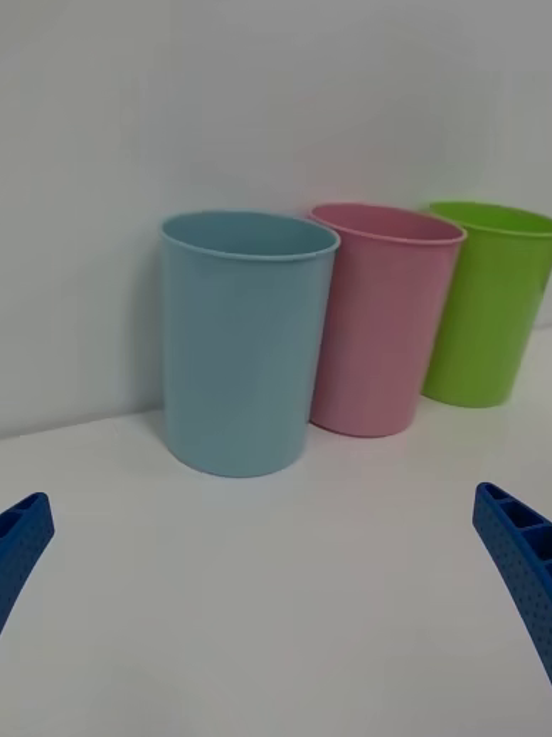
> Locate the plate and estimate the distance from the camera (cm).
not in the image
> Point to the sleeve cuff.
not in the image
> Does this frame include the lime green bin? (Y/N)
Y
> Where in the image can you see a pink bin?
column 377, row 317
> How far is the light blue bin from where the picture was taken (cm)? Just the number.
47.1
